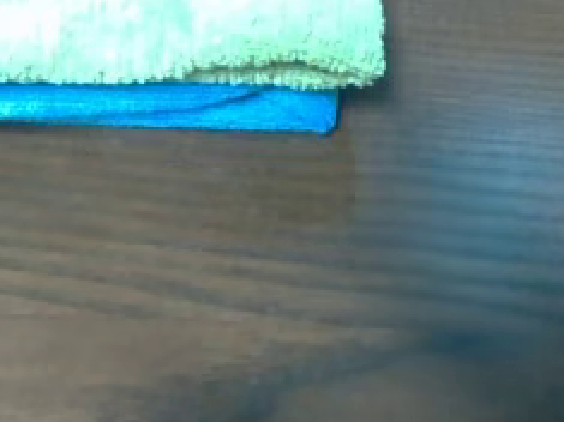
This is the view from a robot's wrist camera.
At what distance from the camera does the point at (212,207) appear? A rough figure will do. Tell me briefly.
Maybe 23 centimeters.
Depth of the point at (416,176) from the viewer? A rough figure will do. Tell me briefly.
Roughly 23 centimeters from the viewpoint.
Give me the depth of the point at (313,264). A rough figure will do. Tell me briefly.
22 centimeters, roughly.
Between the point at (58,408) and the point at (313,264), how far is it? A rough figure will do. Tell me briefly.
Straight line: 8 centimeters.
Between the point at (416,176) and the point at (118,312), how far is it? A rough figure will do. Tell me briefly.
roughly 9 centimeters
